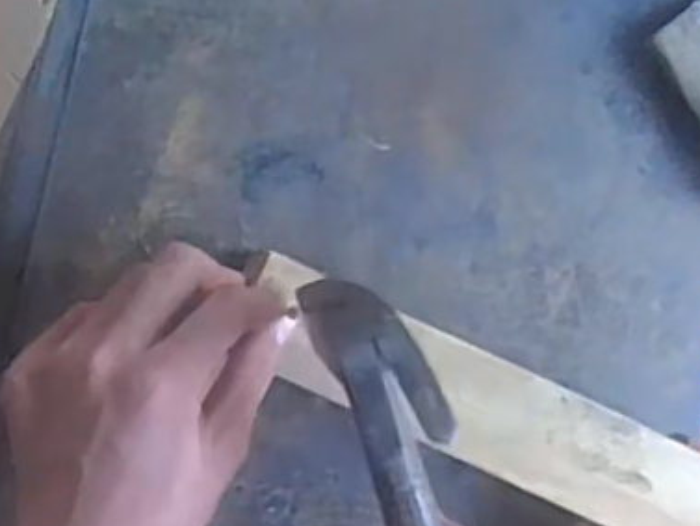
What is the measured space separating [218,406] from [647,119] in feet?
0.885

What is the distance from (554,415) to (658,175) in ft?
0.481

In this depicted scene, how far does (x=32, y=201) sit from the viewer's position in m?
0.480

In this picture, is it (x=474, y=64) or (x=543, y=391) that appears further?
(x=474, y=64)

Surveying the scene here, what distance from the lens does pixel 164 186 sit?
493mm

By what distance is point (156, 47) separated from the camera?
0.490 metres

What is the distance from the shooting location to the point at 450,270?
1.696 ft

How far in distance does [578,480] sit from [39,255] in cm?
26.4

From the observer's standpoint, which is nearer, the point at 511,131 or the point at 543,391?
the point at 543,391

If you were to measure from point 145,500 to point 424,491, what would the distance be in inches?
3.86

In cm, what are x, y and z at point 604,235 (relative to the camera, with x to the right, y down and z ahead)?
(12.7, -1.4, 53.1)

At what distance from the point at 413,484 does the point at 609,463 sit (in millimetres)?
136

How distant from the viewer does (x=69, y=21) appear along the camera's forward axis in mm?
483

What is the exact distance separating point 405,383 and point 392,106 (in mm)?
213

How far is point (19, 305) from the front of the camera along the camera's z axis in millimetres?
479

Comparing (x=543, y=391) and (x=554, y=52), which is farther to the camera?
(x=554, y=52)

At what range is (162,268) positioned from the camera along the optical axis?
403 mm

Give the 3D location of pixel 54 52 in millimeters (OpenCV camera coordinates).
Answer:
(-140, -100, 481)

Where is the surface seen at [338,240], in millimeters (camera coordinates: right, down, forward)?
(-6, -11, 507)

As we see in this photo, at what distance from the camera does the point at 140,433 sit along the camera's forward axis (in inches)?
14.48

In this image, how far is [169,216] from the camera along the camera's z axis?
492 mm
